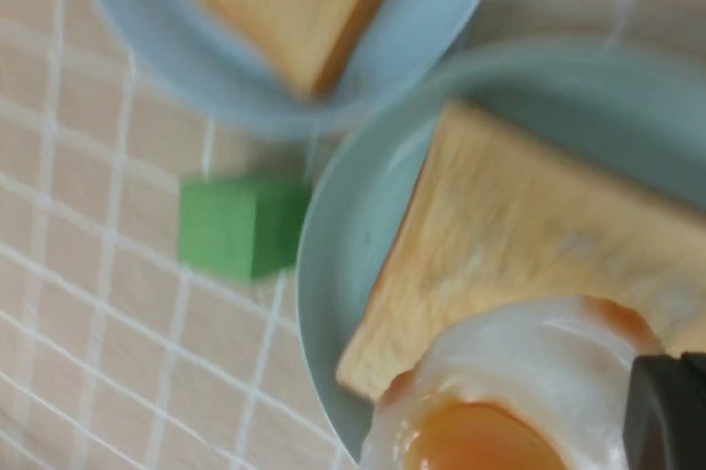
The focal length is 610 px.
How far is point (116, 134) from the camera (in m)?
0.292
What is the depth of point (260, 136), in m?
0.258
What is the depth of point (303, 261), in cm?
24.0
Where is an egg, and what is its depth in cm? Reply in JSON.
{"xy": [512, 392], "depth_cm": 12.7}
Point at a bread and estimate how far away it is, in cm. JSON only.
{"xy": [560, 244], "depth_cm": 19.3}
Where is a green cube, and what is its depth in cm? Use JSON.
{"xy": [238, 226], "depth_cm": 22.9}
